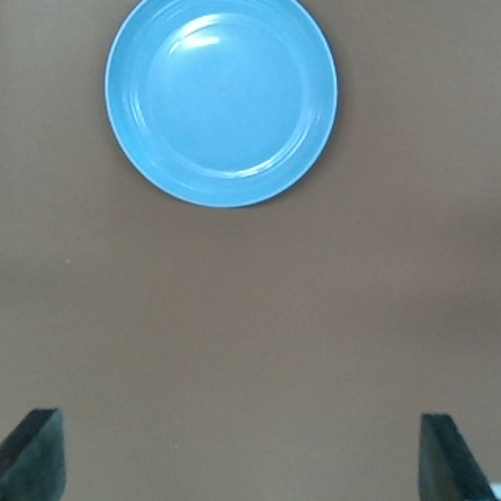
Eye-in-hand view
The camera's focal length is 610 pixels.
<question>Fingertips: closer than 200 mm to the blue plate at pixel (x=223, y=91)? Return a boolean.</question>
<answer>False</answer>
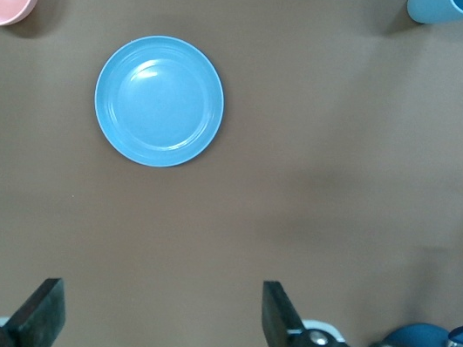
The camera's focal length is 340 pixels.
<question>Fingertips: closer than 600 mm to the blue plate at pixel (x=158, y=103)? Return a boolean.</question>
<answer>True</answer>
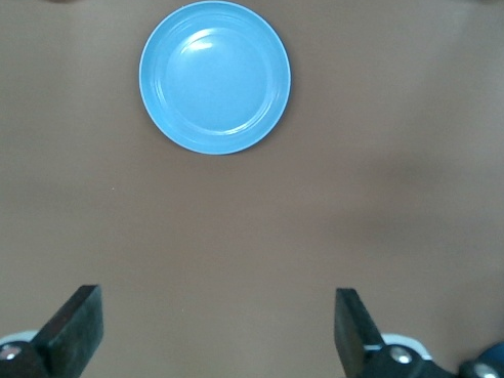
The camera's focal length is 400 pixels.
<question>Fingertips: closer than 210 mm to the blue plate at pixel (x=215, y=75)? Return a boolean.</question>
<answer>False</answer>
